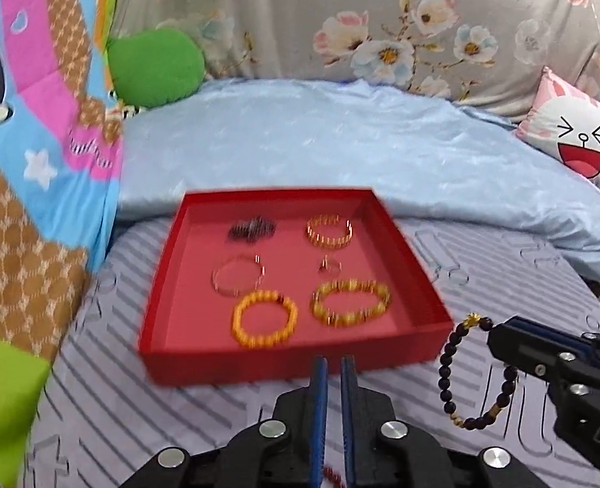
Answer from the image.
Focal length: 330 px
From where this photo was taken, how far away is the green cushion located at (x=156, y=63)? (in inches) 31.7
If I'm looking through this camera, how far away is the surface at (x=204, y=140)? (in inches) 22.7
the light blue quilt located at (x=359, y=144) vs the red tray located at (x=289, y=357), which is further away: light blue quilt
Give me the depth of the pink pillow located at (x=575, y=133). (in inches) 30.7
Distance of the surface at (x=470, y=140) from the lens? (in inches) 30.4
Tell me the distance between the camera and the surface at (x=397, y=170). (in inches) 20.4
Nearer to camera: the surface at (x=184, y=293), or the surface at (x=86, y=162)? surface at (x=184, y=293)
